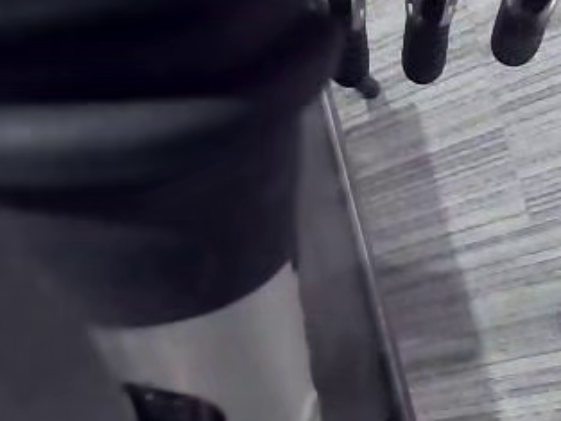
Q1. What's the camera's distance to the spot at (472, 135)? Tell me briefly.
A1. Roughly 23.2 inches from the viewpoint.

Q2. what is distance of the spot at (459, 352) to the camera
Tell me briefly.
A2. Around 23.4 inches.

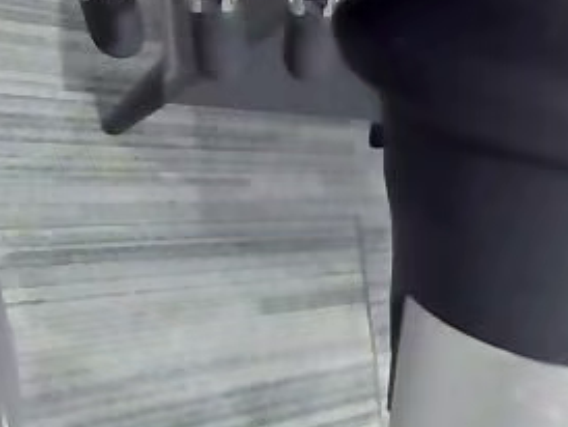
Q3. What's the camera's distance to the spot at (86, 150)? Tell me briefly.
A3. Roughly 25.7 inches from the viewpoint.

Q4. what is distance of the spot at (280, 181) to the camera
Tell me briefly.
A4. Around 31.1 inches.

